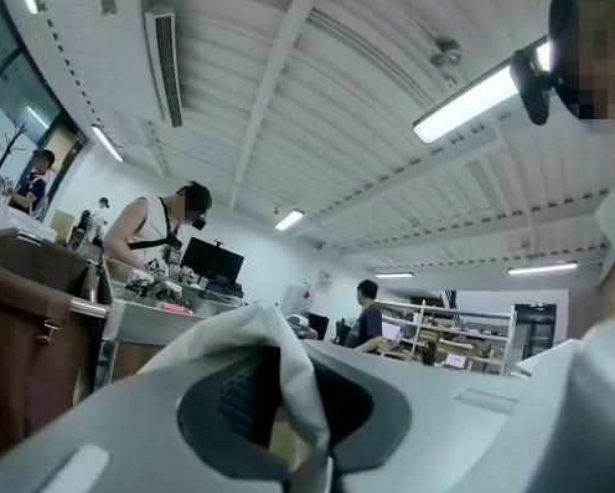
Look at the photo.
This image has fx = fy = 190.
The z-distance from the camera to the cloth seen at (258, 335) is nine centimetres.
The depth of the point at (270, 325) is nine centimetres.
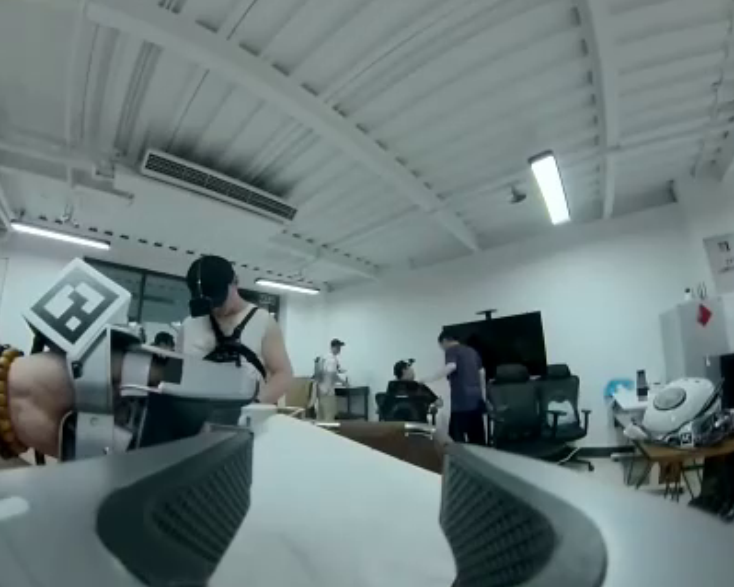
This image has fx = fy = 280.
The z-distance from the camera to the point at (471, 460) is seven centimetres.
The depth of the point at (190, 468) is six centimetres.
